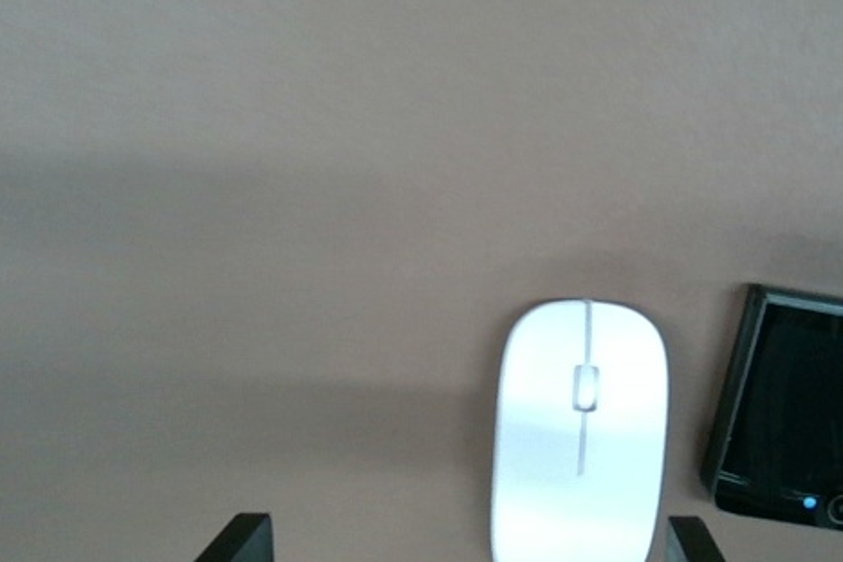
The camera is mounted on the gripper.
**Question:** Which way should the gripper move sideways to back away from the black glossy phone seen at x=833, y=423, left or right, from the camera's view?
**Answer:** left

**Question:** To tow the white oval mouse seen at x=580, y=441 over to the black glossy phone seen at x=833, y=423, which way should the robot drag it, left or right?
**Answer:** right

